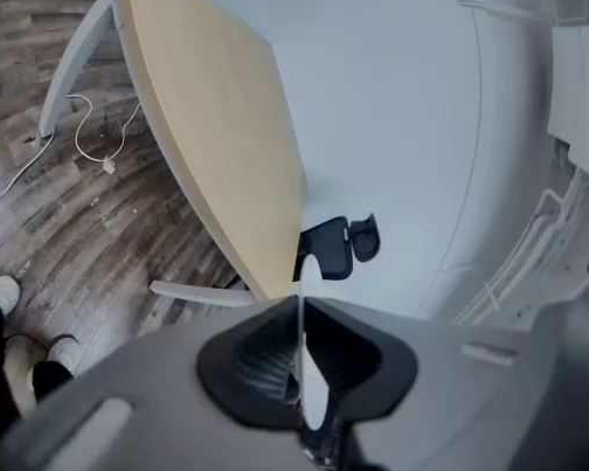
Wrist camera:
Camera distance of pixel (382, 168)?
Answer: 46.7 in
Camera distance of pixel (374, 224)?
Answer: 41.1 in
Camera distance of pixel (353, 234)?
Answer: 43.4 in
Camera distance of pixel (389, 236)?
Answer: 65.2 in
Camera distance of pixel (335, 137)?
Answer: 41.8 in
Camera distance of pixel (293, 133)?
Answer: 40.1 in
